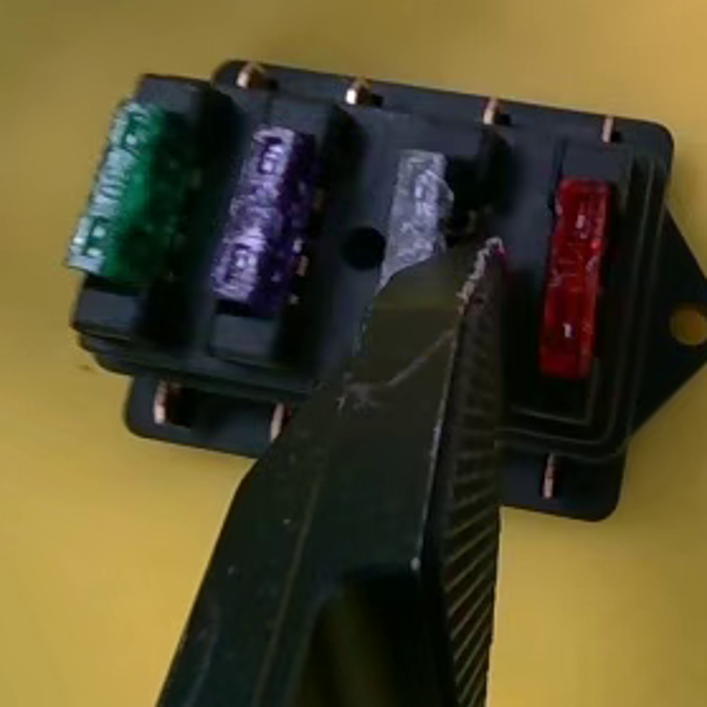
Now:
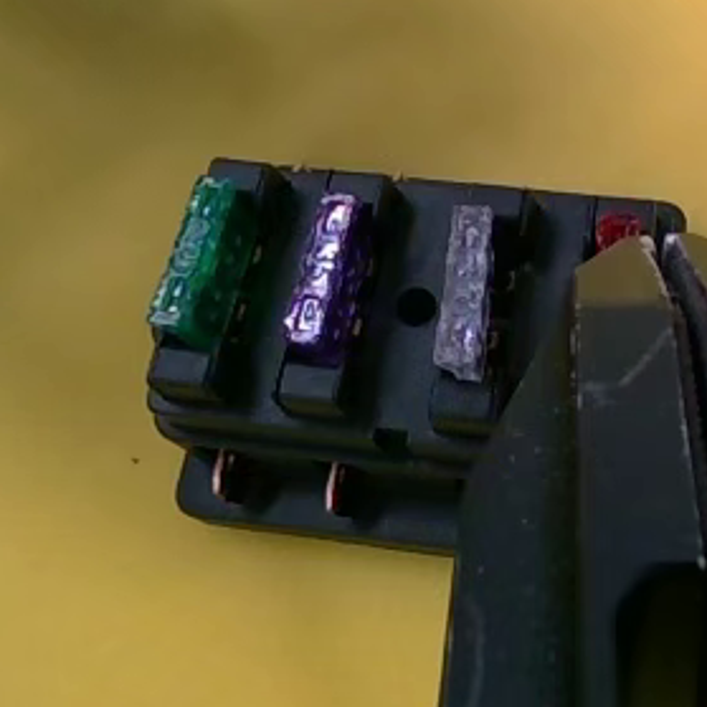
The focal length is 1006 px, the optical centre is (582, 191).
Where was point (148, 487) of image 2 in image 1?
[96, 399]
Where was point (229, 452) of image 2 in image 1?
[171, 382]
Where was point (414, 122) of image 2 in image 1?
[384, 10]
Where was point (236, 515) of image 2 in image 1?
[185, 437]
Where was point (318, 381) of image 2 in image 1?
[251, 334]
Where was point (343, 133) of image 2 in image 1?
[305, 18]
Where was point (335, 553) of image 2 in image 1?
hidden
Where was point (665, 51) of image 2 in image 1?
out of view
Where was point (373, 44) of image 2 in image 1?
out of view
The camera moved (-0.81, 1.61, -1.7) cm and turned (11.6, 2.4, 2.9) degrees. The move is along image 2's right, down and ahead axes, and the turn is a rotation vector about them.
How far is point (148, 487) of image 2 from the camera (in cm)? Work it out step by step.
Same point in image 1: (96, 399)
Lens distortion: small
Without the rotation = (96, 399) rotated by (-11.6, -2.4, -2.9) degrees = (24, 660)
Disparity in y = 660 - 487 = 173 px
Pixels from centre = 660 - 191 = 469 px
Depth = (focal length * move down - pixels from centre * move ahead) / disparity = (1006 * 1.61 - 469 * (-1.7)) / 173 = (1619.66 - (-797.3)) / 173 = 2416.96 / 173 = 14.0 cm
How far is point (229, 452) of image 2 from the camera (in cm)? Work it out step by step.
Same point in image 1: (171, 382)
Lens distortion: small
Without the rotation = (171, 382) rotated by (-11.6, -2.4, -2.9) degrees = (109, 635)
Disparity in y = 635 - 452 = 183 px
Pixels from centre = 635 - 191 = 444 px
Depth = (focal length * move down - pixels from centre * move ahead) / disparity = (1006 * 1.61 - 444 * (-1.7)) / 183 = (1619.66 - (-754.8)) / 183 = 2374.46 / 183 = 13.0 cm
